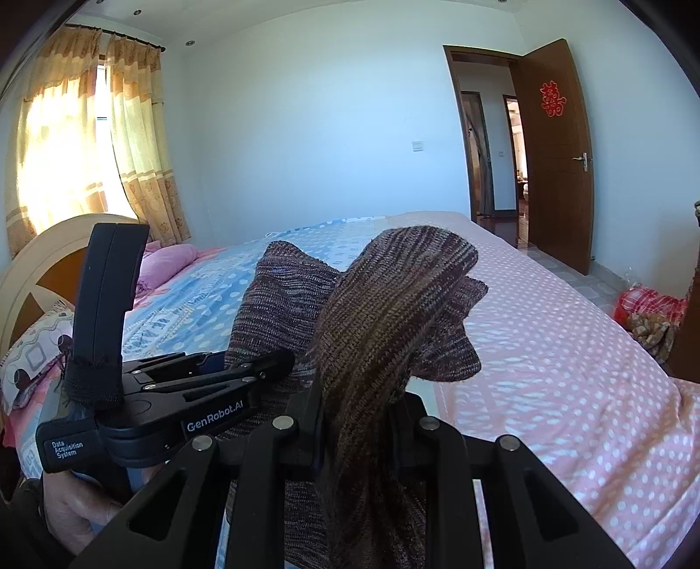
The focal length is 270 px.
> Find a brown door. Give the pixel, then the depth in feet.
(x=556, y=158), 5ft
